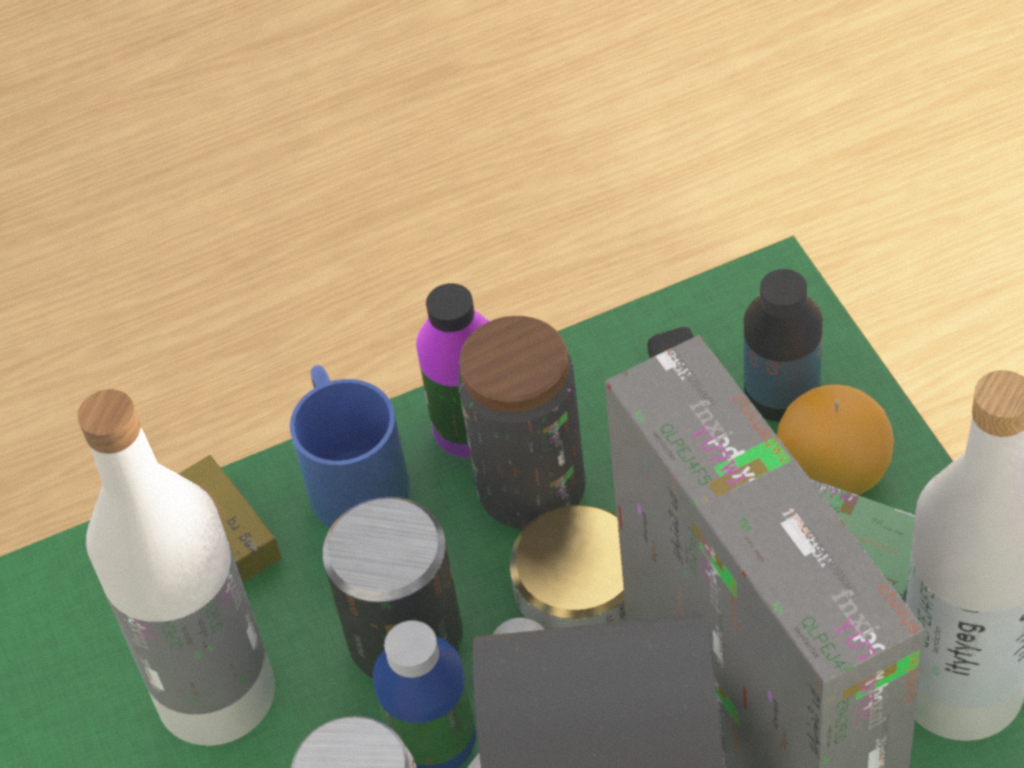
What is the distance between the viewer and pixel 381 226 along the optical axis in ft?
8.116

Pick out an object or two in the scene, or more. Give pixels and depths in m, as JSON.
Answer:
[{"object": "bottle", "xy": [974, 573], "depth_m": 1.207}, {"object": "mug", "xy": [347, 434], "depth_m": 1.503}]

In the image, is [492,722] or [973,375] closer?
[492,722]

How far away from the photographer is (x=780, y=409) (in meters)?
1.495

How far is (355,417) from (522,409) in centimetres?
16.6

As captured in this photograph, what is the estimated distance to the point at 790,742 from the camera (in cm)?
117.0

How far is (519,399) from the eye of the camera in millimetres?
1358

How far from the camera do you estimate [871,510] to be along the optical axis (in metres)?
1.368

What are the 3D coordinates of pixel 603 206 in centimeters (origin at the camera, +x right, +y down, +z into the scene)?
(10.0, -19.5, 246.3)

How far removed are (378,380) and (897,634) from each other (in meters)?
1.309

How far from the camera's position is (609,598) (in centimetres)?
139.5

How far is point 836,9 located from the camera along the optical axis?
2.614 m

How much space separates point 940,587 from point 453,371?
360 mm

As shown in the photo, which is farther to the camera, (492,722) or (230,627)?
(230,627)

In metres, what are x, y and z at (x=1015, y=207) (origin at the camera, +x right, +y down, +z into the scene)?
(0.541, -0.190, 2.411)

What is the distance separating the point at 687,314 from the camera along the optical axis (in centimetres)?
156.9

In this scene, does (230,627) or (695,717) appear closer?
(695,717)

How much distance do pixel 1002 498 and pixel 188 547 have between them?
444 mm
